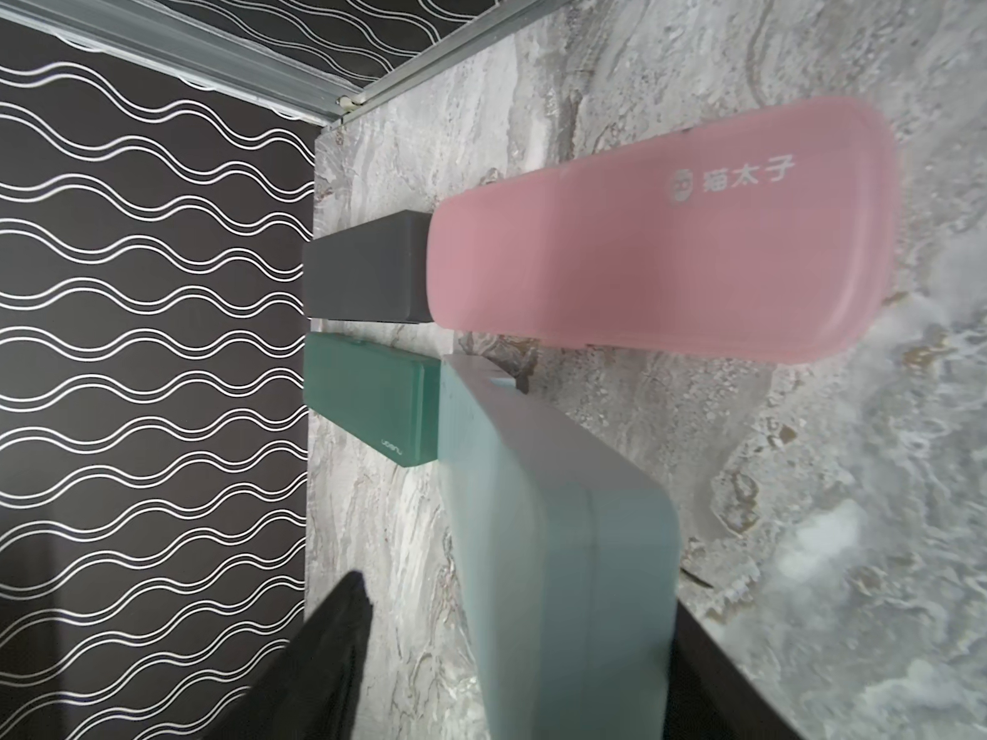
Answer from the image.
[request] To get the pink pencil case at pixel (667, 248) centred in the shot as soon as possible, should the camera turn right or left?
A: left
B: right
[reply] B
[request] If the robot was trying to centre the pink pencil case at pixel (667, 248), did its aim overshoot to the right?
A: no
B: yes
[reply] A
